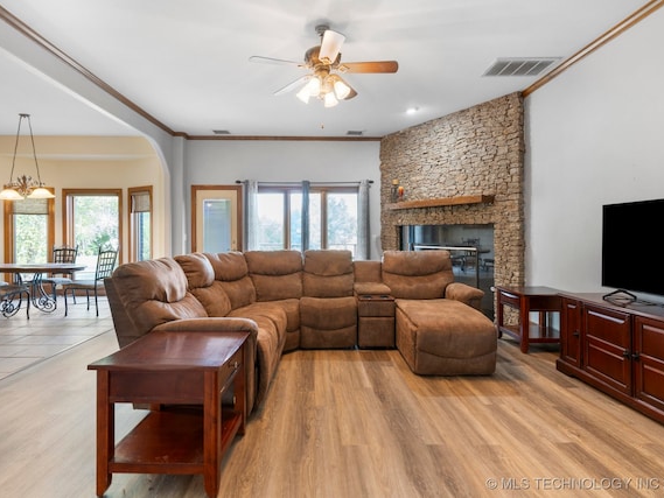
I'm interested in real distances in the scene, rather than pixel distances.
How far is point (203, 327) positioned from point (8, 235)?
6770 mm

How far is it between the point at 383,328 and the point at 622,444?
2027 millimetres

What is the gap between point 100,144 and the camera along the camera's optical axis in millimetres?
6228

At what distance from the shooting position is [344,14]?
2806mm

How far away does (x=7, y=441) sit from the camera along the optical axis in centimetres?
198

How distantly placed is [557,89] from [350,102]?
7.58ft

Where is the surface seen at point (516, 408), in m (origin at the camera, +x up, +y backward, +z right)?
(-1.08, -2.44, 1.24)

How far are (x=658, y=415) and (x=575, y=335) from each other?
0.78m

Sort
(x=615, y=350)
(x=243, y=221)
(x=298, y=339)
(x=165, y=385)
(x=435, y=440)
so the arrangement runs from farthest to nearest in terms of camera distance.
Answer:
(x=243, y=221)
(x=298, y=339)
(x=615, y=350)
(x=435, y=440)
(x=165, y=385)

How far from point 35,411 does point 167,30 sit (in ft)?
10.0

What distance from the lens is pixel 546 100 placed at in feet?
13.3

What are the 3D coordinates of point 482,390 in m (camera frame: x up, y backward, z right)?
(-1.07, -2.74, 1.14)

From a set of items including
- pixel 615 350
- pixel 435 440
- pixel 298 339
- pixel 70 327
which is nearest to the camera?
pixel 435 440

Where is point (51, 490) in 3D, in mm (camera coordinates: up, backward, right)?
(-1103, -1607, -1280)

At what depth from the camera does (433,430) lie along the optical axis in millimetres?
2147

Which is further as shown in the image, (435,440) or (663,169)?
(663,169)

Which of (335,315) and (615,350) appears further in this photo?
(335,315)

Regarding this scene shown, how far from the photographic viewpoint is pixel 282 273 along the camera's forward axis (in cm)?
414

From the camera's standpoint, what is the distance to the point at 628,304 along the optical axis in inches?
100

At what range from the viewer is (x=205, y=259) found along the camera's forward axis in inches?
129

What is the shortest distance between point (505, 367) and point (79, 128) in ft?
22.7

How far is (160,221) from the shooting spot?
643cm

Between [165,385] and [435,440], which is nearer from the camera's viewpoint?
[165,385]
